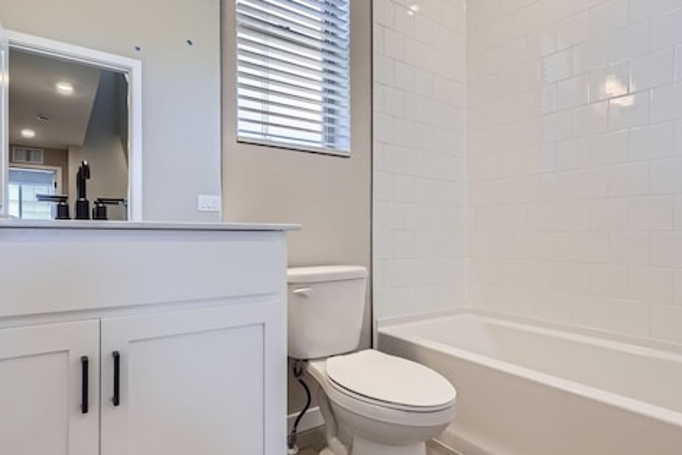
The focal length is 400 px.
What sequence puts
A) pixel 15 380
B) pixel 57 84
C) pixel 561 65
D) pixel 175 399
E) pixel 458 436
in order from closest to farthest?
pixel 15 380, pixel 175 399, pixel 57 84, pixel 458 436, pixel 561 65

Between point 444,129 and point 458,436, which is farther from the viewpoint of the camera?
point 444,129

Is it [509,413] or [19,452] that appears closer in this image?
[19,452]

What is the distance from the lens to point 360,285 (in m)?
1.67

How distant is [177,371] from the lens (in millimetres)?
949

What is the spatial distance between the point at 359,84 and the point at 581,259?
1.35 meters

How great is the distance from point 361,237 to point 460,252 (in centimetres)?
73

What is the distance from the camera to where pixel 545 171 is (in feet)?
6.83

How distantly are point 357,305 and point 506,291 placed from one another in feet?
3.38

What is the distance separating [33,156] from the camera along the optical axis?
1.23 m

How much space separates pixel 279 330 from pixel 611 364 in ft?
4.93

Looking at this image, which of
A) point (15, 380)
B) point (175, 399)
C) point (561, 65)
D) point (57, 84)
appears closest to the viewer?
point (15, 380)

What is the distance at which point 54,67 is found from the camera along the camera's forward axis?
1298mm

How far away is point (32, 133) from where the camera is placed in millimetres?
1230

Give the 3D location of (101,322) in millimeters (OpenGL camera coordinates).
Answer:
(-527, -210, -855)

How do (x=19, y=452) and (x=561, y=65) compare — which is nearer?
(x=19, y=452)

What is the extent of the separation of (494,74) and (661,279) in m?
1.31

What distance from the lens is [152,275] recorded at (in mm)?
918

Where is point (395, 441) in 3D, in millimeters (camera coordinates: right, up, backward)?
(166, -665, -1235)

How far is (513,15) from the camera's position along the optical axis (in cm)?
222

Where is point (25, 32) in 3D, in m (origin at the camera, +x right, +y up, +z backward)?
(-1.00, 0.62, -1.25)

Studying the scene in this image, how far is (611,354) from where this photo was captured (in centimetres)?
176

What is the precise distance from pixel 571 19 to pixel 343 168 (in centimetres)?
129
